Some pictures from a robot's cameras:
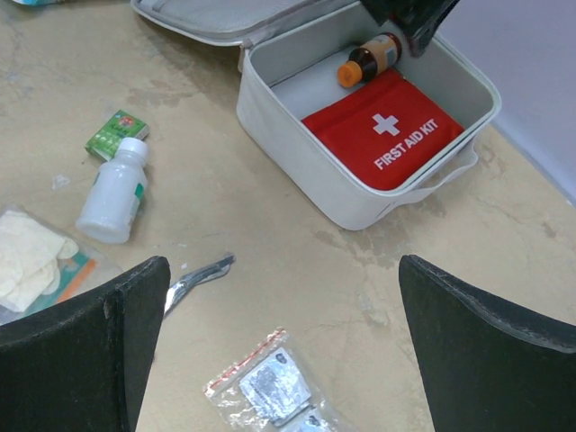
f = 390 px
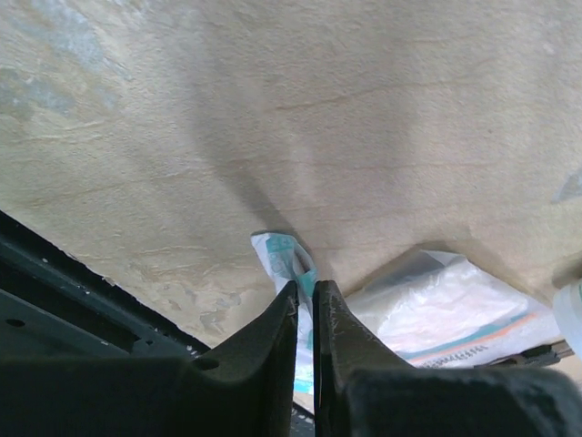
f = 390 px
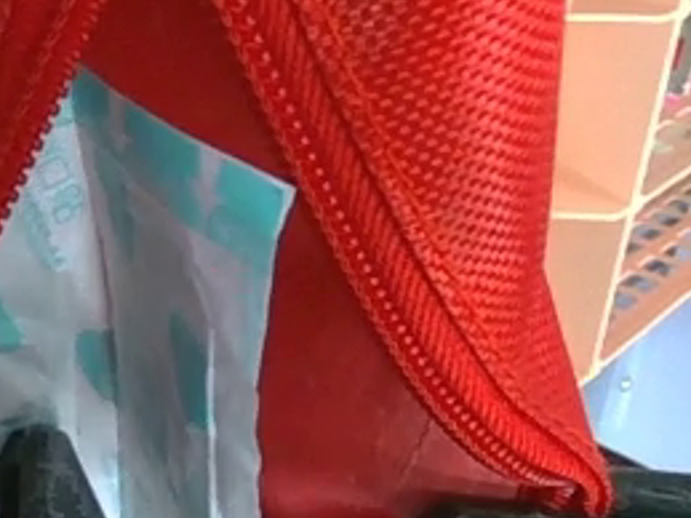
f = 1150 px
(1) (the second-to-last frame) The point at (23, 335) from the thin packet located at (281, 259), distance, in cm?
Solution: 12.2cm
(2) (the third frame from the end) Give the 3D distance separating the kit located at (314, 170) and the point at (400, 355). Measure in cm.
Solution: 20.3cm
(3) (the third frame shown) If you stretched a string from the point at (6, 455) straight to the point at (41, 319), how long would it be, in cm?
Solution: 1.8cm
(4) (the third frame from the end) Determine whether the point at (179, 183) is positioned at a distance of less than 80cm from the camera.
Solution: Yes
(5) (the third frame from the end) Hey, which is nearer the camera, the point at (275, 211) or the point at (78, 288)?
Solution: The point at (78, 288)
